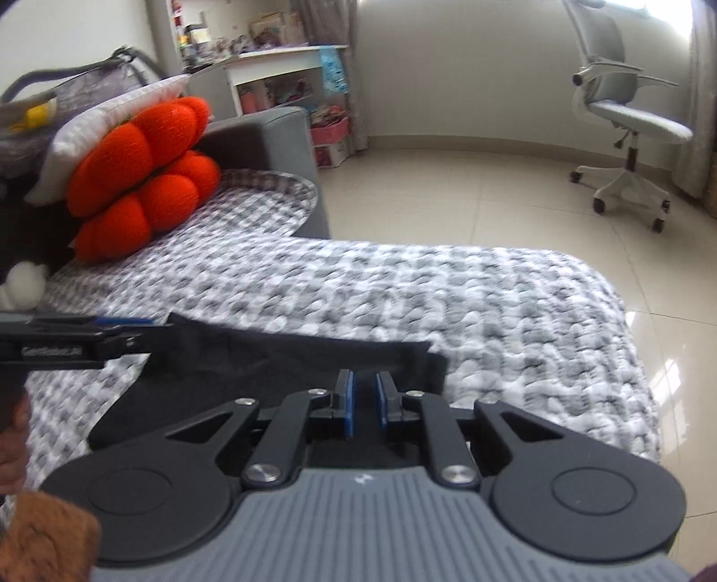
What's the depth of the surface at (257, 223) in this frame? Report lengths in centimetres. roughly 60.4 cm
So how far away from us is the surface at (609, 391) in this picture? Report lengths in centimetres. roughly 19.0 cm
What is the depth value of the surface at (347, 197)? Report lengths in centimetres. roughly 155.2 cm
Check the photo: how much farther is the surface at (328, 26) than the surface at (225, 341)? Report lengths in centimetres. roughly 124.8 cm
